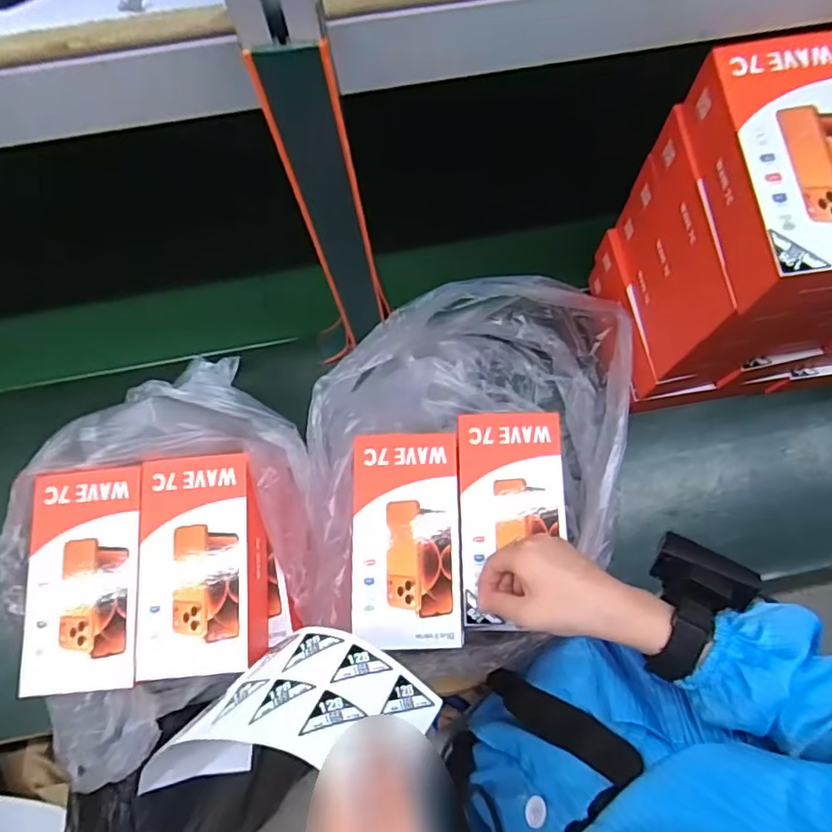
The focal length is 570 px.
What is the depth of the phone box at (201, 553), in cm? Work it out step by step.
Opposite edges: (201, 455), (201, 676)
Physical size ≈ 19.3 cm
Apparent size = 676 - 455 = 221 px
Distance = focal length * physical size / apparent size = 570 * 19.3 / 221 = 49.8 cm
